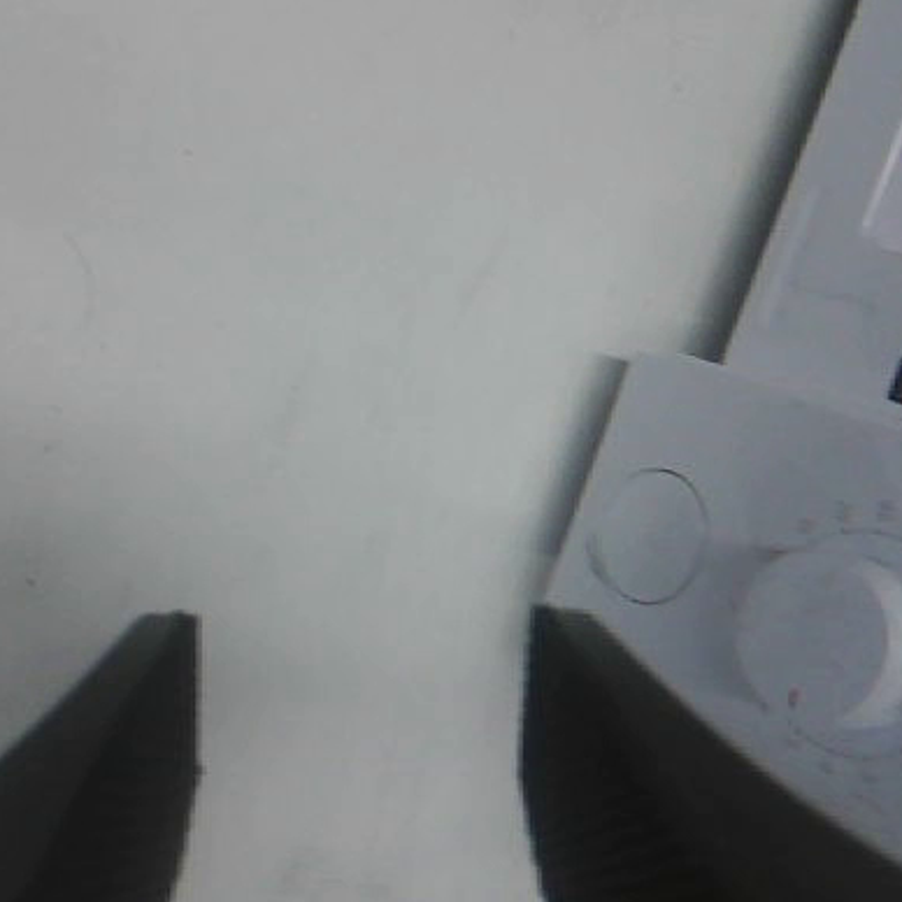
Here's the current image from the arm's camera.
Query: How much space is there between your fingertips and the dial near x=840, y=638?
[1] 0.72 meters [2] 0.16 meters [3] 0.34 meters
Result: [2]
